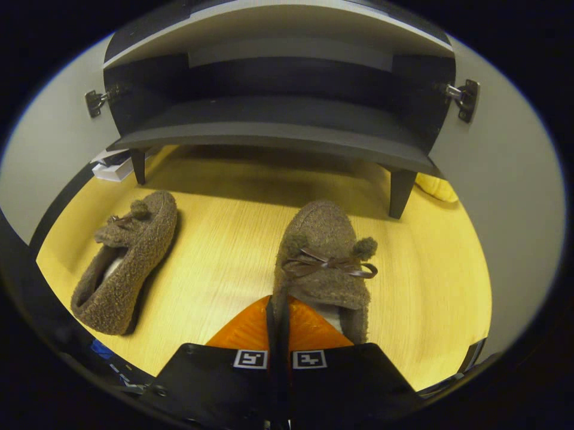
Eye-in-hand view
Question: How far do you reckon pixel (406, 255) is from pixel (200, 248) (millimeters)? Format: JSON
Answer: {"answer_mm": 277}

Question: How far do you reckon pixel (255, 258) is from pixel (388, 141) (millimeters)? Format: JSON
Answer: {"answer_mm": 224}

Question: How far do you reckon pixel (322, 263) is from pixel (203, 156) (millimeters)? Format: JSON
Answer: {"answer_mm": 347}

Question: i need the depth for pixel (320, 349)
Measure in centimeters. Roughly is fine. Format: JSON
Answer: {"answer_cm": 7}

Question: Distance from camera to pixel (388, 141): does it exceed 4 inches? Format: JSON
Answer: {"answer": true}

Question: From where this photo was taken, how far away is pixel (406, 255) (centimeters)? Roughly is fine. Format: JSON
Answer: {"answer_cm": 23}

